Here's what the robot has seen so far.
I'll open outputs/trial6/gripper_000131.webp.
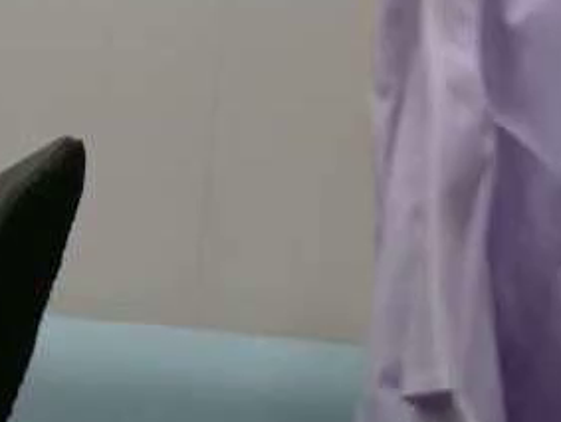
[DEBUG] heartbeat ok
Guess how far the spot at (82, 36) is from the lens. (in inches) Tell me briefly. Depth: 31.1 inches.
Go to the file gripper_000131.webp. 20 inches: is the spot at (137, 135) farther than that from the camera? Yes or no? yes
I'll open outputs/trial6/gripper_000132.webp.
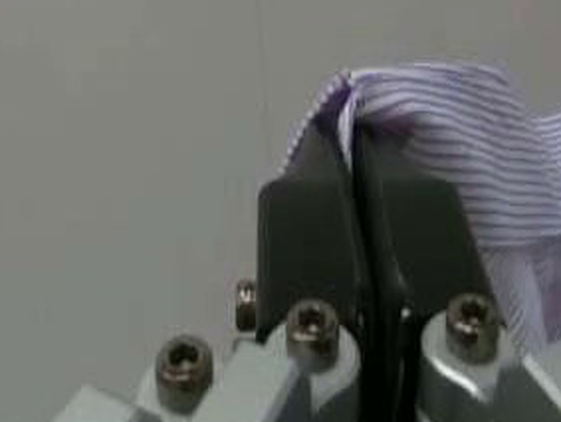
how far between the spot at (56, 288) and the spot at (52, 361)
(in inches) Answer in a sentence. I'd say 2.2 inches.
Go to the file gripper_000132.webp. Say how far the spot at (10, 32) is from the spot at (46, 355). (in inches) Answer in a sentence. That's roughly 9.5 inches.
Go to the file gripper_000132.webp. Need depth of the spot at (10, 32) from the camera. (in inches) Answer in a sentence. It's roughly 23.3 inches from the lens.
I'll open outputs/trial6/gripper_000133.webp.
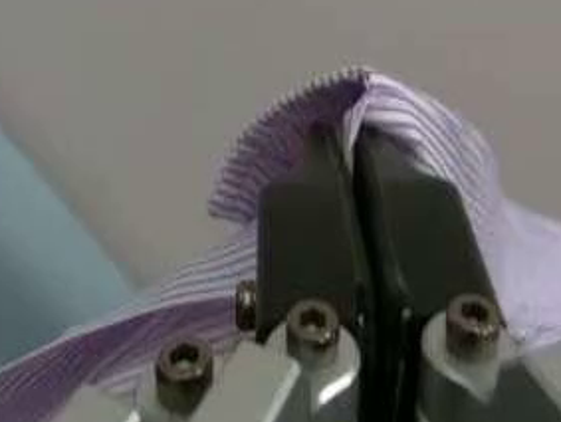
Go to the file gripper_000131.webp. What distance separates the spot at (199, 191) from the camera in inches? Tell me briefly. Somewhere near 32.1 inches.
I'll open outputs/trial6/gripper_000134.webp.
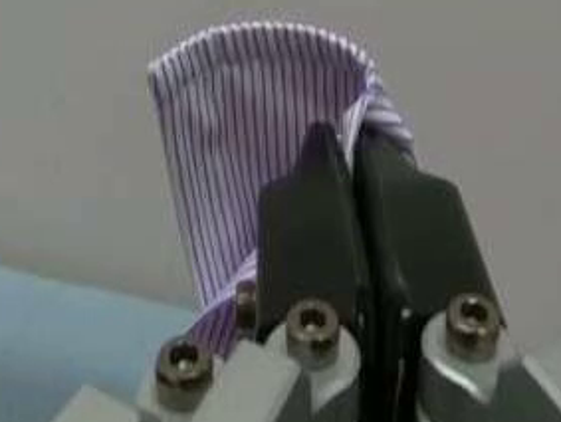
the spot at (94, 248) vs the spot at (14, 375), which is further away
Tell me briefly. The spot at (94, 248).
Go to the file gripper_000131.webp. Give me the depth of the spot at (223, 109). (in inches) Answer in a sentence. I'd estimate 32.1 inches.
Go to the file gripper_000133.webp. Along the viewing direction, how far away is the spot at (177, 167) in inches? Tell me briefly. Depth: 30.1 inches.
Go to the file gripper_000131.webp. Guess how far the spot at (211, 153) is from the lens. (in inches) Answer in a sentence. That's 32.1 inches.
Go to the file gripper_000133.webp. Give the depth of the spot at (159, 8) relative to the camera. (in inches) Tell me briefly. 27.7 inches, roughly.
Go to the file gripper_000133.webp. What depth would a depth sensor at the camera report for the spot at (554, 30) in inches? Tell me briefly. About 28.7 inches.
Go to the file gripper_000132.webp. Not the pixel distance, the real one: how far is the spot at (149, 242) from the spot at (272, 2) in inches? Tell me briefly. Around 8.9 inches.
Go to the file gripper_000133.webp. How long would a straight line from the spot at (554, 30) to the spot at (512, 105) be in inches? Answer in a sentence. That's roughly 3.1 inches.
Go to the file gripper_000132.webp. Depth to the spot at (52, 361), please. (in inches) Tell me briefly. 25.8 inches or so.
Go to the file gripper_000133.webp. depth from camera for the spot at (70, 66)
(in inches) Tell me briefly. 28.4 inches.
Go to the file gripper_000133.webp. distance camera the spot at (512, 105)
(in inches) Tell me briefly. Maybe 29.6 inches.
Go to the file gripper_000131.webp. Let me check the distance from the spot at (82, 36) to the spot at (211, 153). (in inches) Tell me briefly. Approximately 7.6 inches.
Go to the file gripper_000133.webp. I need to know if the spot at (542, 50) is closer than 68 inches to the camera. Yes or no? yes
